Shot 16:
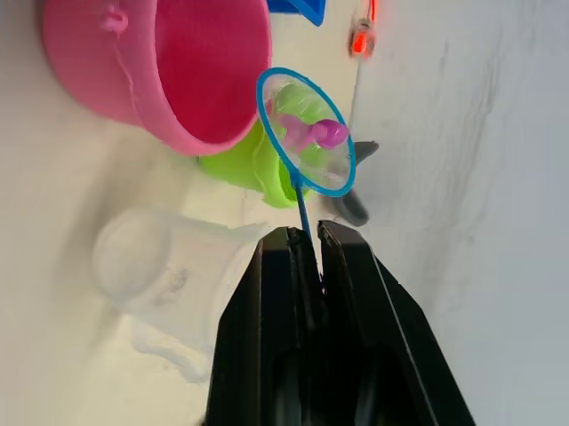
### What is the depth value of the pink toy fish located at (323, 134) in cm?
about 20.1 centimeters

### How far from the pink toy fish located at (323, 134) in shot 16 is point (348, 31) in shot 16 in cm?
about 51.3 centimeters

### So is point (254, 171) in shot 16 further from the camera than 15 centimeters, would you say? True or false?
true

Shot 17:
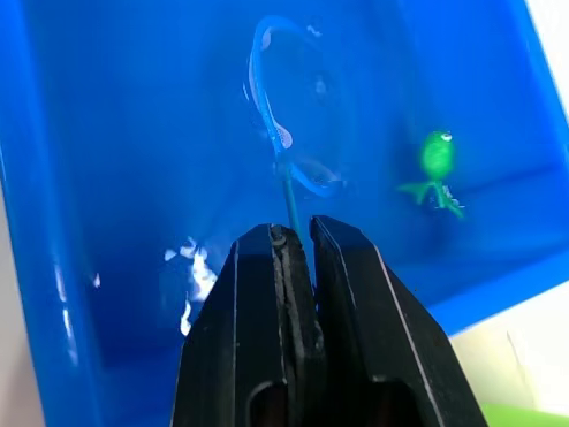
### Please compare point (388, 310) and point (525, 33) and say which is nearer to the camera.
point (388, 310)

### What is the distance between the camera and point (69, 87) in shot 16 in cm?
about 21.4 centimeters

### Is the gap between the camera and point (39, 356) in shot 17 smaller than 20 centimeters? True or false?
true

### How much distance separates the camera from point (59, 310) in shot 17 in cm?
about 8.6 centimeters

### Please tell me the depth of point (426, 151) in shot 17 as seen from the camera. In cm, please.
about 22.0 centimeters

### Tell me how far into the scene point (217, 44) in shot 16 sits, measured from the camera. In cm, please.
about 23.9 centimeters

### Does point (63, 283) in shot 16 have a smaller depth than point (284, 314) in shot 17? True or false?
false

